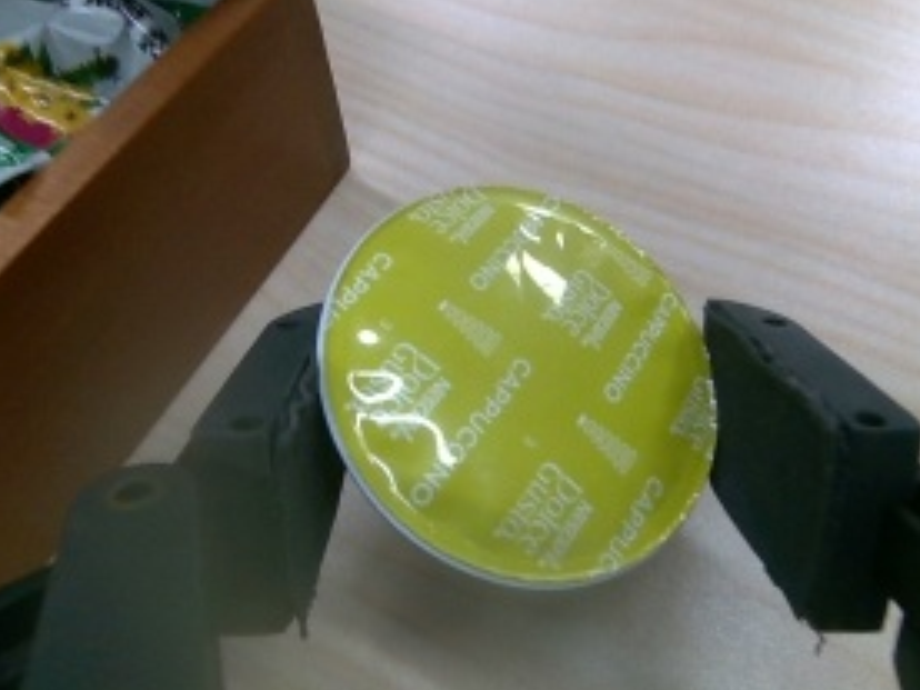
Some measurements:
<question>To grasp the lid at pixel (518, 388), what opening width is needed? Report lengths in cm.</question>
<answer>4.8 cm.</answer>
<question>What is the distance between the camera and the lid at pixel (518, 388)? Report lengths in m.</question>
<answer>0.081 m.</answer>
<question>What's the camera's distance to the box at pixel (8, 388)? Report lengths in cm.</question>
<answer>9.8 cm.</answer>
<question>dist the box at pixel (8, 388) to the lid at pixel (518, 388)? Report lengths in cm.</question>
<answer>7.0 cm.</answer>
